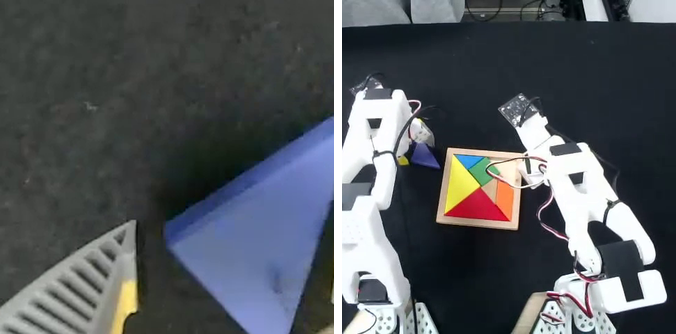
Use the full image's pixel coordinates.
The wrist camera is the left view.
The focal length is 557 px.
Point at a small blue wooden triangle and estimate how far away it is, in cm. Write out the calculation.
Pixel: (265, 235)
Endpoints: (201, 201), (318, 239)
Size in pixels = √((318 − 201)² + (239 − 201)²) = 123 px
Real size ≈ 2.7 cm
Depth = focal length × real size ÷ size in pixels = 557 × 2.7 ÷ 123 = 12.2 cm
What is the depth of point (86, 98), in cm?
11.1
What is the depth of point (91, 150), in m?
0.12
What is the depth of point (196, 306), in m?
0.14
